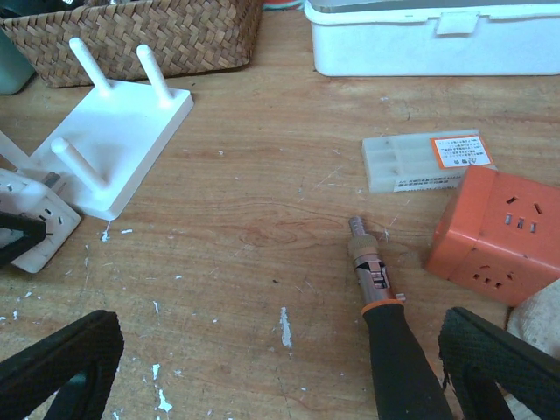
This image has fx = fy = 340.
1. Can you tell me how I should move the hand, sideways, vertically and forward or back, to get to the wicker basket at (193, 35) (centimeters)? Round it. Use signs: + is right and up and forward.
-9, 7, 32
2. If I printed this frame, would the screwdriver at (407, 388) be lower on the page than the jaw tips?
yes
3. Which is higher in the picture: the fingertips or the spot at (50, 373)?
the fingertips
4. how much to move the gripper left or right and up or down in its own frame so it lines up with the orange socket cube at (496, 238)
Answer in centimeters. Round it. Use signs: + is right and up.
12, -3
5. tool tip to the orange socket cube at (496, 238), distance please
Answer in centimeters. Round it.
15
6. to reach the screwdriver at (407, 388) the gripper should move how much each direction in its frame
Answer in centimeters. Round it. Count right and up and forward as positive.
7, -9, 5
